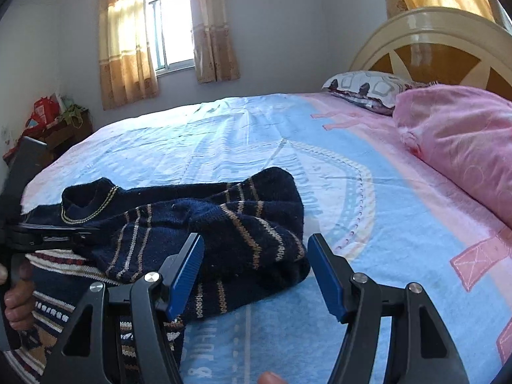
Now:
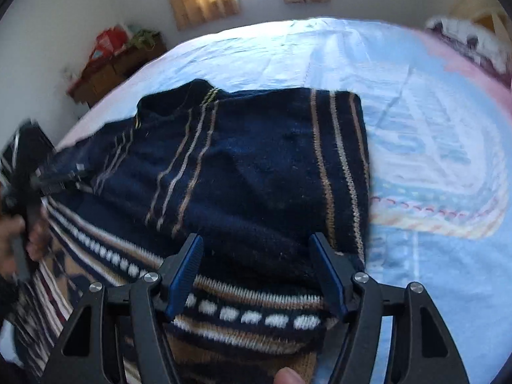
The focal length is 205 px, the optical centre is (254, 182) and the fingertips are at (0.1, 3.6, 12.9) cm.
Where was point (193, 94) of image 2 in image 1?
[100, 190]
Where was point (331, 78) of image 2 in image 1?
[206, 168]
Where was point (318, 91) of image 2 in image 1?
[188, 185]
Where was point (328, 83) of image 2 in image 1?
[202, 174]
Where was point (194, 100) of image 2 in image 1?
[102, 196]
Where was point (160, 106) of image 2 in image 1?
[78, 197]
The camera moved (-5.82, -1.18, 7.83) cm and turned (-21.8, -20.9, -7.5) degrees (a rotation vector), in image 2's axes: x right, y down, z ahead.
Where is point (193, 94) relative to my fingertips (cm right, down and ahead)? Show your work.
Match in image 1: (100, 190)
Lens distortion: too large to triangulate
Depth by eye ≈ 23.8 cm
Right of the camera ≈ -8.0 cm
Down from the camera ≈ -11.4 cm
Offset = (right, down, depth) − fingertips = (-8.0, -11.4, 23.8) − (0.1, 3.6, 12.9) = (-8.1, -15.0, 10.9) cm
Between the fingers? no
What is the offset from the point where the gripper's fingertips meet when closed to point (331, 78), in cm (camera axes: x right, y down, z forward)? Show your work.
Match in image 1: (206, 168)
Lens distortion: too large to triangulate
Depth by eye ≈ 25.9 cm
Right of the camera ≈ 11.4 cm
Down from the camera ≈ -15.4 cm
Offset = (right, down, depth) − fingertips = (11.4, -15.4, 25.9) − (0.1, 3.6, 12.9) = (11.3, -19.0, 13.0) cm
Between the fingers? no
